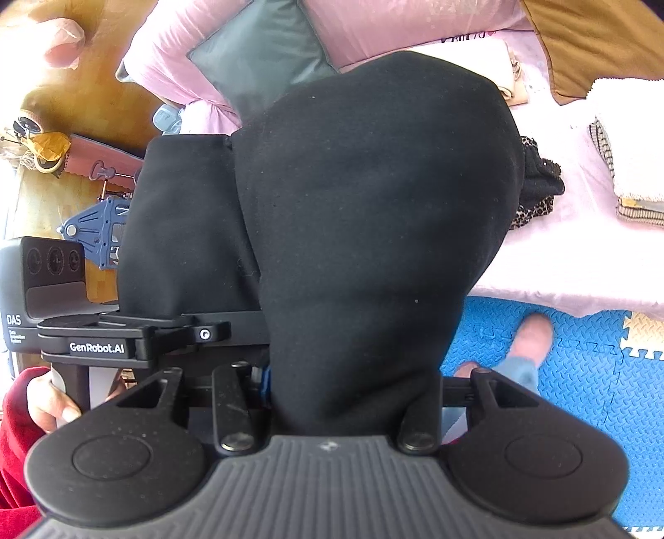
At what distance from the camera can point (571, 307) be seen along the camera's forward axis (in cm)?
37.4

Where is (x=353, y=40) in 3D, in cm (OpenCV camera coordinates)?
(3.6, -45.2, 43.8)

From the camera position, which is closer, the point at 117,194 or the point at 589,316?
the point at 589,316

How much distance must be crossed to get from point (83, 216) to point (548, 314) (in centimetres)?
139.1

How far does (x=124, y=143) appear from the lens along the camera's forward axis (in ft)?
4.20

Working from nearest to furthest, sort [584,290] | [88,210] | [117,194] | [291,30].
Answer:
[584,290]
[291,30]
[88,210]
[117,194]

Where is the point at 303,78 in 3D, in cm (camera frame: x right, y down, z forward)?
(-5.3, -35.6, 44.6)

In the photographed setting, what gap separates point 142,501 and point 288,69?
0.58 metres

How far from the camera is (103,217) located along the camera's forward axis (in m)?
0.85

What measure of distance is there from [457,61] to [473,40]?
0.07 metres

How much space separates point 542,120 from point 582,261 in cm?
21.0

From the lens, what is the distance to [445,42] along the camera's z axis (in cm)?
37.9

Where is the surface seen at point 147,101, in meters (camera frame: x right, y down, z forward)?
(-0.776, -0.765, 0.945)

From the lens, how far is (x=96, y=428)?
0.05 metres

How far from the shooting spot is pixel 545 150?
1.071ft

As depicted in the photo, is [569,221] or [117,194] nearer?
[569,221]

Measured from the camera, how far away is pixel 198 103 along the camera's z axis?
2.319 feet

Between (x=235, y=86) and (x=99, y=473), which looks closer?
(x=99, y=473)

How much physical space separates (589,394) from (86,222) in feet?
5.04

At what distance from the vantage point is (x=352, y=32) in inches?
16.38

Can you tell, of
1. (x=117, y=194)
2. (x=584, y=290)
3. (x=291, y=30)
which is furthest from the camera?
(x=117, y=194)

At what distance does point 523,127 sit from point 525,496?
474mm

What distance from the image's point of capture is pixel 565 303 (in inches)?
14.20
